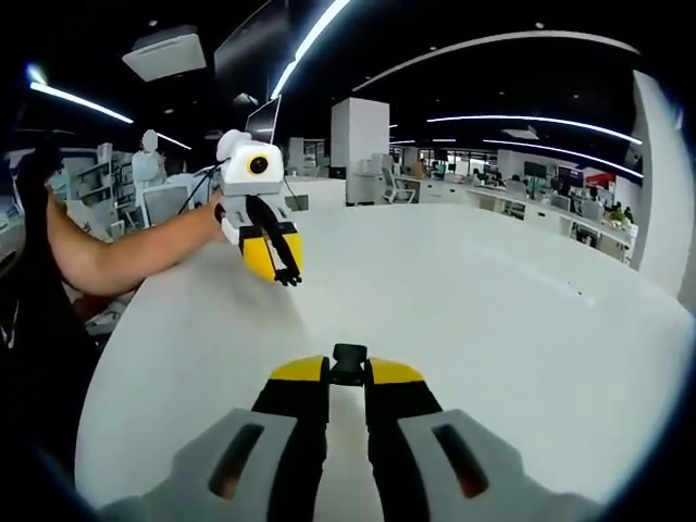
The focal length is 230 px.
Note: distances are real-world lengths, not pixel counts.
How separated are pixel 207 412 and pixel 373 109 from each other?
5.475m

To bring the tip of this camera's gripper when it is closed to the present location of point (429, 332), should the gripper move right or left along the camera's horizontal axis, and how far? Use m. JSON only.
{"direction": "right", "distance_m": 0.063}

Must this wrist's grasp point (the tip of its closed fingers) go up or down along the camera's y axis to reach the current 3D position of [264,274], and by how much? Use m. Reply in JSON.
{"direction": "up", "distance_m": 0.041}

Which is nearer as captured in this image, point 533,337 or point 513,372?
point 513,372

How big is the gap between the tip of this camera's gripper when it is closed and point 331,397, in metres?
0.042

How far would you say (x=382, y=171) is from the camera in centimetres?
359.7

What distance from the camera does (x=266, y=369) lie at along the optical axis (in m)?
0.150

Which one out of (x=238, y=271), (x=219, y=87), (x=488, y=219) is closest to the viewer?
(x=238, y=271)

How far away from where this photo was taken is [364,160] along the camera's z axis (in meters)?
4.439

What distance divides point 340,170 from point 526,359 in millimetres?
5064

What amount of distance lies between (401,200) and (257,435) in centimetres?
342.5

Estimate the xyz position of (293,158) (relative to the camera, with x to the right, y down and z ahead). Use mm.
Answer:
(-1402, -2619, 5414)

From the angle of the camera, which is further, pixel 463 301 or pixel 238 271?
pixel 238 271

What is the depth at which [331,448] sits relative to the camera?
0.312 feet

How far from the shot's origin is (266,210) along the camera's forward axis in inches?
9.93

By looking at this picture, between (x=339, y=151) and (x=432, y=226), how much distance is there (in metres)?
4.914

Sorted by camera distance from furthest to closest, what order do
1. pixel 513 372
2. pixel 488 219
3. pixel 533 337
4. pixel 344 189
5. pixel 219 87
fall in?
pixel 219 87, pixel 344 189, pixel 488 219, pixel 533 337, pixel 513 372

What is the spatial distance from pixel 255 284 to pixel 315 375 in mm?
212

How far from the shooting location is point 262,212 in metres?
0.247

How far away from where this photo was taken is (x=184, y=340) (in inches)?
6.48

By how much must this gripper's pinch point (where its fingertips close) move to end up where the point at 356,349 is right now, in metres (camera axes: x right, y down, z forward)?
(-0.006, 0.000, 0.004)

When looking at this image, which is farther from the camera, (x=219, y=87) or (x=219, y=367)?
(x=219, y=87)

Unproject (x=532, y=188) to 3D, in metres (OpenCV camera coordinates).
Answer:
(3.778, -1.440, 3.365)

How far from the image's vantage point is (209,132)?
4507 mm

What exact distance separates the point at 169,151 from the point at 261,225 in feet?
22.236

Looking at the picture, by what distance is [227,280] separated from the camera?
281mm

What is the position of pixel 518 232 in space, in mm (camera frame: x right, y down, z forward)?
(515, -81, 545)
